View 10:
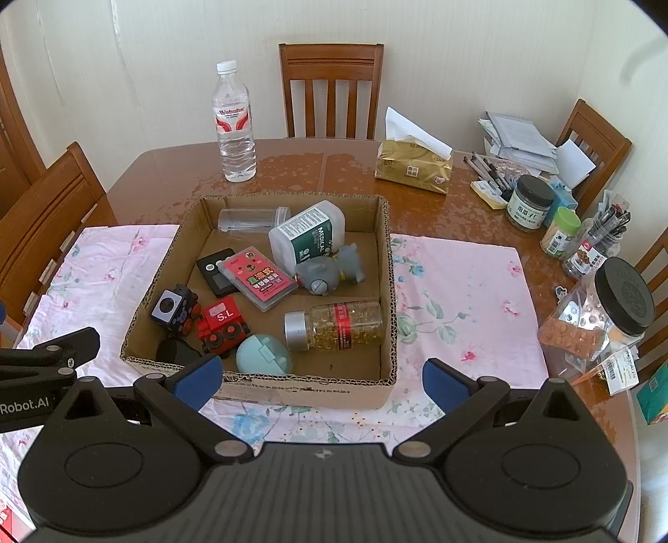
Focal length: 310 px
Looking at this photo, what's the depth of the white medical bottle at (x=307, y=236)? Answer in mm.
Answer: It's about 339 mm away.
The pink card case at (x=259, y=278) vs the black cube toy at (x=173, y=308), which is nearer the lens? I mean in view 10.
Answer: The black cube toy is the nearer one.
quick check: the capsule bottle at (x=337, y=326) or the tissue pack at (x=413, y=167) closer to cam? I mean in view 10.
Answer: It looks like the capsule bottle is nearer.
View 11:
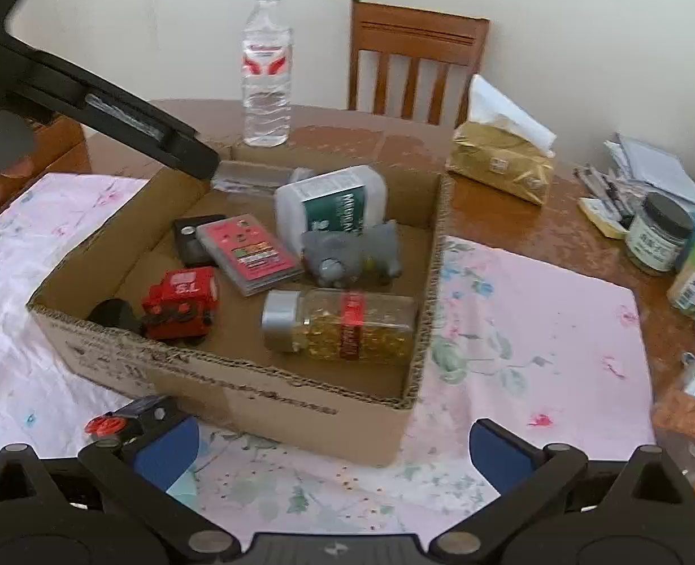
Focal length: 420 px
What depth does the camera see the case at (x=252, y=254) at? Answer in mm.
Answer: I'd estimate 327 mm.
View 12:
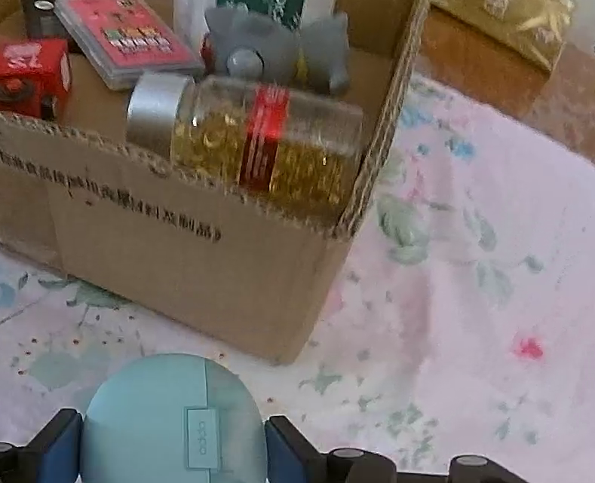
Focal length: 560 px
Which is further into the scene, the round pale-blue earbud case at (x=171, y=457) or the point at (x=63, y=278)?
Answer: The point at (x=63, y=278) is further away.
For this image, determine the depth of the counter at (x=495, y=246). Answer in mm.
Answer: Close to 283 mm.
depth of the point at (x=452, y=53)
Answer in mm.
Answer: About 420 mm from the camera.
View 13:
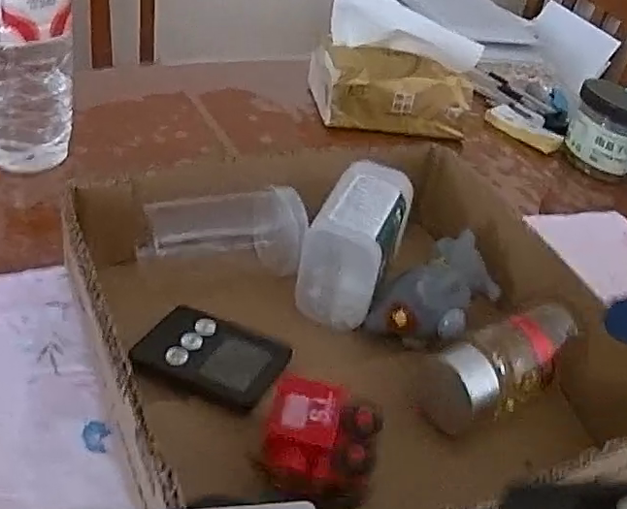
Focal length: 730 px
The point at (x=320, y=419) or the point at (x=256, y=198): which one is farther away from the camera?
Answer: That's the point at (x=256, y=198).
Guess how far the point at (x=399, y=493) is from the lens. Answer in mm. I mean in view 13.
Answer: Maybe 320 mm.
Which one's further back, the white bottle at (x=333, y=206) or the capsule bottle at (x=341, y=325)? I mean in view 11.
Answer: The white bottle lies farther out.
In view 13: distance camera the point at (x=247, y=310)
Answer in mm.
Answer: Depth: 397 mm.
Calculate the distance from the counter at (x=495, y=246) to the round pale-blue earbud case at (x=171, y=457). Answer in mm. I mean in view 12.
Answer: Straight line: 216 mm.
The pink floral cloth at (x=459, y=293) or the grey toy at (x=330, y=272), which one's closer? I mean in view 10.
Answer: The grey toy is nearer the lens.
